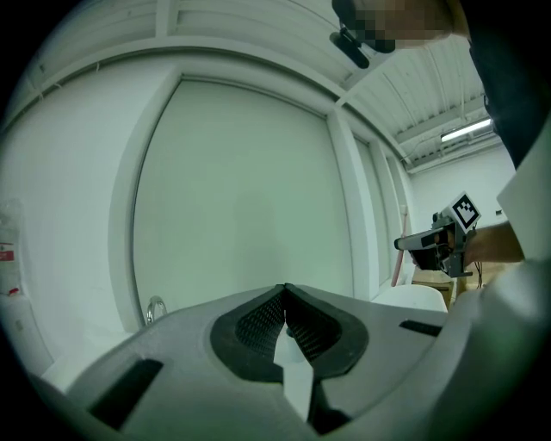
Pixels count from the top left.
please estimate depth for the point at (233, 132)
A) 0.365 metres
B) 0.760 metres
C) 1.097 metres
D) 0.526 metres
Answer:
B
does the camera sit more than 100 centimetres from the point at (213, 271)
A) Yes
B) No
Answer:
B
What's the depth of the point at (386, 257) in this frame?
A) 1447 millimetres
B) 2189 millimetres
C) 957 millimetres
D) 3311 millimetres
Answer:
A
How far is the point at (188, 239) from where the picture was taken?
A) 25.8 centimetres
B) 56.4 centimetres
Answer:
B
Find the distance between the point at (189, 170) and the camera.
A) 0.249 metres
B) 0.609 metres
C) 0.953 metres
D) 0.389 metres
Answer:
B
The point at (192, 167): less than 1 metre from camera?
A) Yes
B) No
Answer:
A
